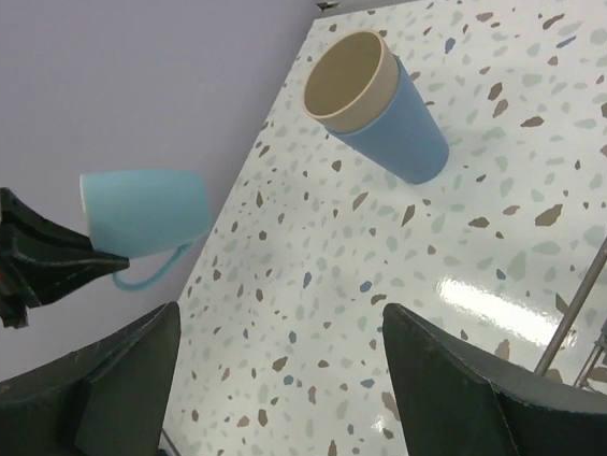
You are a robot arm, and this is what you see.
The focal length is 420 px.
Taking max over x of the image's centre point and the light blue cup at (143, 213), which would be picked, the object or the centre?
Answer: The centre.
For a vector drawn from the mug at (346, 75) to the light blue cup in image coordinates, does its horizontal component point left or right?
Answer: Left.
